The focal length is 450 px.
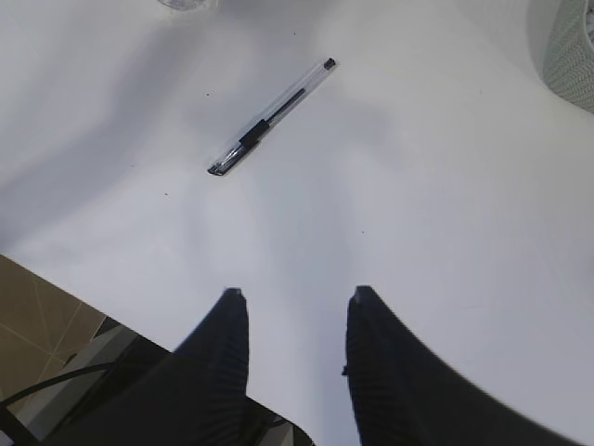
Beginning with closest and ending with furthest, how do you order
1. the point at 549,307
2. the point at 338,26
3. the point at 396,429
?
the point at 396,429
the point at 549,307
the point at 338,26

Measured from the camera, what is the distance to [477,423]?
0.207 ft

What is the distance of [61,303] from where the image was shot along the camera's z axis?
3.743 ft

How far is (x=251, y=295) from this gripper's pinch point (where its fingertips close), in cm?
28.5

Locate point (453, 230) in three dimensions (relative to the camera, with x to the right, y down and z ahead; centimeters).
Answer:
(13.4, 2.1, 39.5)

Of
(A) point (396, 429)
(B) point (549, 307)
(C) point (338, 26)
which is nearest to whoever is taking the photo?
(A) point (396, 429)

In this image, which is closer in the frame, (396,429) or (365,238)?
(396,429)

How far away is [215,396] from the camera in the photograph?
0.08 m

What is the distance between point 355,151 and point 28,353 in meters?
1.10

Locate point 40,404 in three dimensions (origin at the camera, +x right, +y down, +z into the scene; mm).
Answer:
(-395, 304, 702)

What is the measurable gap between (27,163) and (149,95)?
0.13 m

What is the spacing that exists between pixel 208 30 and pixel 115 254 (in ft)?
0.73

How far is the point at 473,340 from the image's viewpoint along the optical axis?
383mm

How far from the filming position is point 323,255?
39.9cm

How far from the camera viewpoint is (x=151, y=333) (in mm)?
400

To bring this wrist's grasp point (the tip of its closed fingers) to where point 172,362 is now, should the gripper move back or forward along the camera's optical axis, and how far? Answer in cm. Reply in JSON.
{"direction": "back", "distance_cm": 3.9}

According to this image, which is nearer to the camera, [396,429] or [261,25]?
[396,429]

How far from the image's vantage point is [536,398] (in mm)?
375

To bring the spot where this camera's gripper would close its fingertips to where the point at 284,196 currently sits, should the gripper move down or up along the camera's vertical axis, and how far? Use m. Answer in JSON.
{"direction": "up", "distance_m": 0.034}

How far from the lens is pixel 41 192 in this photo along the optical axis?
42.0 centimetres

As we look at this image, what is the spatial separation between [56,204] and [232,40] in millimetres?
221

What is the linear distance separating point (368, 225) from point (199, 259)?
0.15m

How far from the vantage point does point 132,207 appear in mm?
414

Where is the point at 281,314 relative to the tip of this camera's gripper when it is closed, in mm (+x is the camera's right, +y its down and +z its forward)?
(-14, 69, 274)

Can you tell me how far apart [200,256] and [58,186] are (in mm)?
147

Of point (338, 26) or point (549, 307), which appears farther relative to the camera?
point (338, 26)

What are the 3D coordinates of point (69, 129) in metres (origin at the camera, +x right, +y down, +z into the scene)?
(-0.213, -0.071, 0.426)
